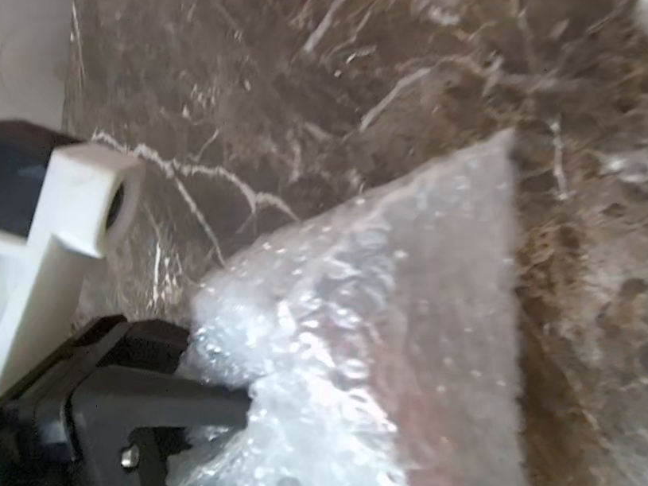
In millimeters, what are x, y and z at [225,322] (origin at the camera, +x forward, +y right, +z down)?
(193, -32, 26)

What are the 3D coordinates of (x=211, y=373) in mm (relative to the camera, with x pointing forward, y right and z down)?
(208, -40, 45)

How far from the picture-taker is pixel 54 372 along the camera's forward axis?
0.691ft

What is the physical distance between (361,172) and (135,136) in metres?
0.24

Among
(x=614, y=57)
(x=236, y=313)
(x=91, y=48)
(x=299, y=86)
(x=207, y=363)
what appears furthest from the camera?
(x=91, y=48)

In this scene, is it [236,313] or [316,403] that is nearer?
[316,403]

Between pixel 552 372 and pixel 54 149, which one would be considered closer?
pixel 552 372

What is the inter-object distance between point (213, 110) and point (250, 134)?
4.3cm

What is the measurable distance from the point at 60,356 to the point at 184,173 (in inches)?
6.21

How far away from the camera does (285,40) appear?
268mm

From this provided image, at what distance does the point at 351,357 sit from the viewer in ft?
0.50

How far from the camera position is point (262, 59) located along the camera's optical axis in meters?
0.28

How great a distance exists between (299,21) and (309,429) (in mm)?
178

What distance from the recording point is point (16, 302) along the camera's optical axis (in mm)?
195

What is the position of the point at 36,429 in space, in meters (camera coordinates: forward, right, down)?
(0.190, -0.091, 0.056)

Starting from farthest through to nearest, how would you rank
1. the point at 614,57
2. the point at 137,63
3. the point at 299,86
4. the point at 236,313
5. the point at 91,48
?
the point at 91,48
the point at 137,63
the point at 299,86
the point at 236,313
the point at 614,57

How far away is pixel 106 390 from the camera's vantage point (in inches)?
7.57

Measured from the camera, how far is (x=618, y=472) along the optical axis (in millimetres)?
148

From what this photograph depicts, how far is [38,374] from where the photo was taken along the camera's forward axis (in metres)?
0.21

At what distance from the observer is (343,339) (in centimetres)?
15.5

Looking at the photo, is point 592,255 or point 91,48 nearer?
point 592,255

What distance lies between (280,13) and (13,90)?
401 mm
